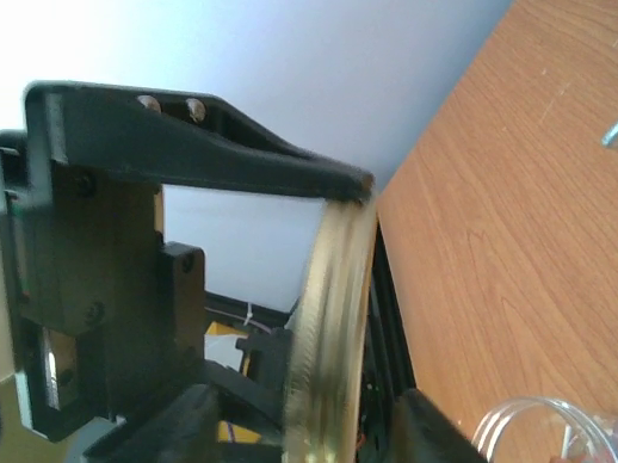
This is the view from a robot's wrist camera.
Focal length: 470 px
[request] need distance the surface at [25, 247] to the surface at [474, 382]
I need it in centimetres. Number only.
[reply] 33.0
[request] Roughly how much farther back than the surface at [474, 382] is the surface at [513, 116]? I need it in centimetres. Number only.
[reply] 6.4
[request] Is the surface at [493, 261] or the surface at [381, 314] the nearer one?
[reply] surface at [493, 261]
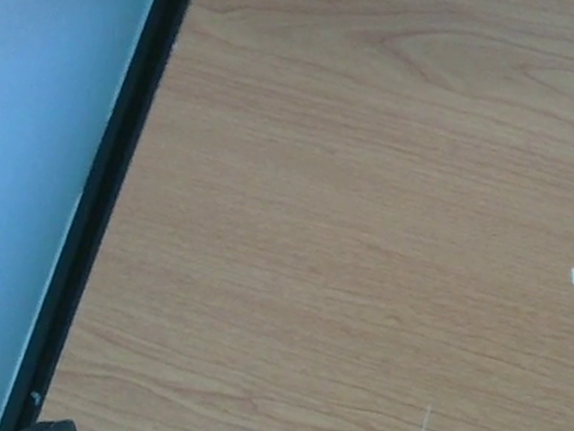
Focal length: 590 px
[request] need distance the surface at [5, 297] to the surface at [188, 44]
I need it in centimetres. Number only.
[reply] 16.2
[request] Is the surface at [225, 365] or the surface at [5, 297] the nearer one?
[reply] surface at [225, 365]
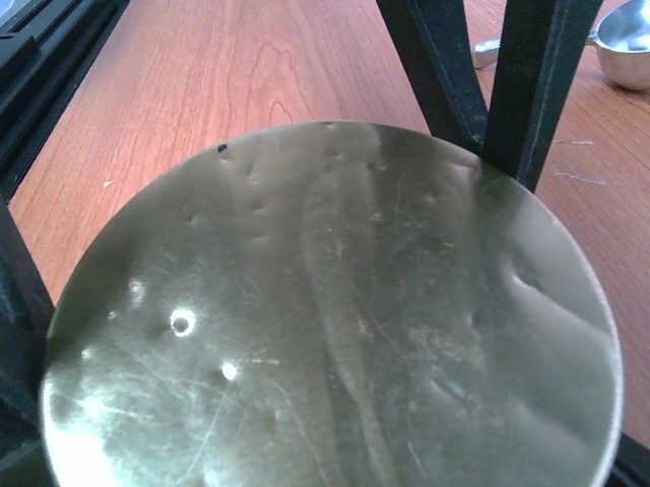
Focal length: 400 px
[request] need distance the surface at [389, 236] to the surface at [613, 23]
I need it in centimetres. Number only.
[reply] 25.9
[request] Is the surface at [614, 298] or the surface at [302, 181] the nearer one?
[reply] surface at [302, 181]
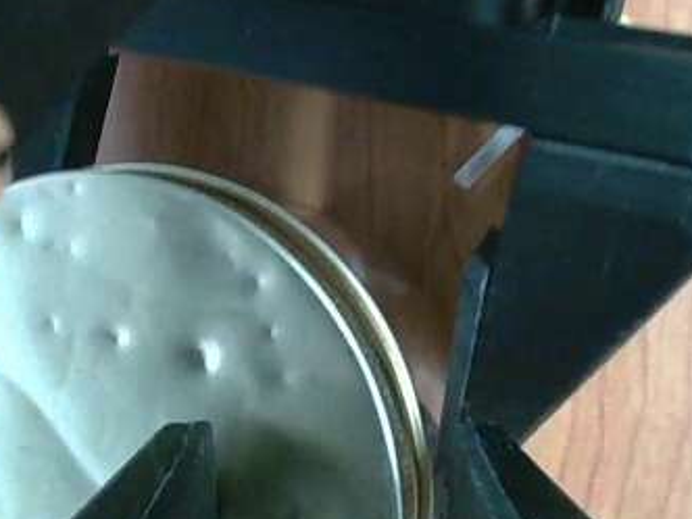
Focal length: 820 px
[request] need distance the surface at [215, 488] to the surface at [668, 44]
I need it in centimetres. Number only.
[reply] 6.9
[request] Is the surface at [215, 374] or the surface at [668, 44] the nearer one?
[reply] surface at [668, 44]
